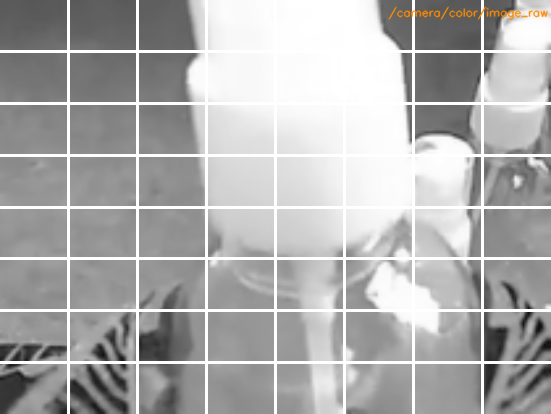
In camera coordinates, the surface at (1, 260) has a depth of forty-six centimetres.
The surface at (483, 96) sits twenty-six centimetres from the camera.
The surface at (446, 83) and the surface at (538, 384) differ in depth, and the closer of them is the surface at (538, 384).
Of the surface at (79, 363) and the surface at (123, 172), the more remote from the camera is the surface at (123, 172).
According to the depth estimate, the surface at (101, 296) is forty-two centimetres from the camera.
